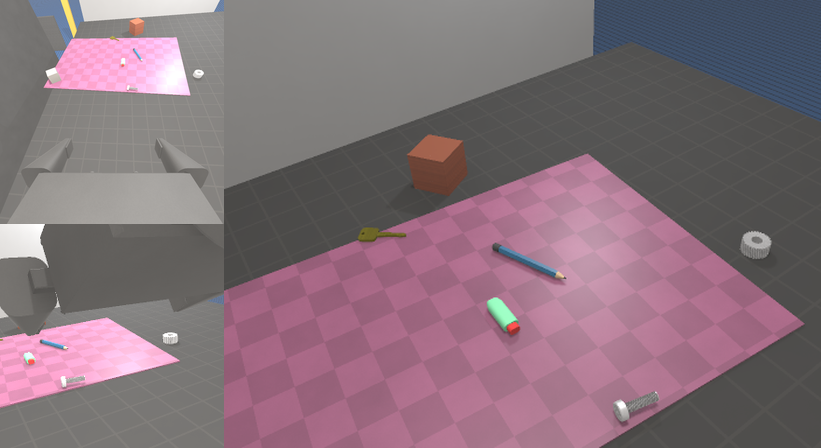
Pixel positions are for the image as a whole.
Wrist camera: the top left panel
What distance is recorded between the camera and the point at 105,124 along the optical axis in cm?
34.5

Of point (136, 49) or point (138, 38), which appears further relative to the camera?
point (138, 38)

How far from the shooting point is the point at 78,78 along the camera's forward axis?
1.485 feet

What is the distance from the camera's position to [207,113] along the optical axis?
13.22 inches

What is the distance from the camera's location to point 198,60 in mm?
451

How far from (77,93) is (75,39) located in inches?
14.06

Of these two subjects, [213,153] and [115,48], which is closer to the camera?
[213,153]

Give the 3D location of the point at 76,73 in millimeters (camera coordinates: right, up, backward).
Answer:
(-136, 150, -468)

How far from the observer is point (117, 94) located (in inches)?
15.66

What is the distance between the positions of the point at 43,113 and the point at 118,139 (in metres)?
0.256

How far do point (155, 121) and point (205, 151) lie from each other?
0.427 ft

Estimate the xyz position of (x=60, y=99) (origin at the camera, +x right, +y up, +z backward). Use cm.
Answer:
(-17.5, 4.3, -40.8)

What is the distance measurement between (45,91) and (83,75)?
1.536 feet

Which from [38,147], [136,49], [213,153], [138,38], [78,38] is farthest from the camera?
[78,38]

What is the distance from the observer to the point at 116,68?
0.463m

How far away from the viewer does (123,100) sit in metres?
0.382

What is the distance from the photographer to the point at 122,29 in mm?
620

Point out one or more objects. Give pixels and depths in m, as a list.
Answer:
- pencil (137, 54): 0.485 m
- plug (123, 62): 0.463 m
- cube (53, 75): 0.427 m
- key (113, 38): 0.573 m
- gear (198, 73): 0.397 m
- bolt (131, 88): 0.392 m
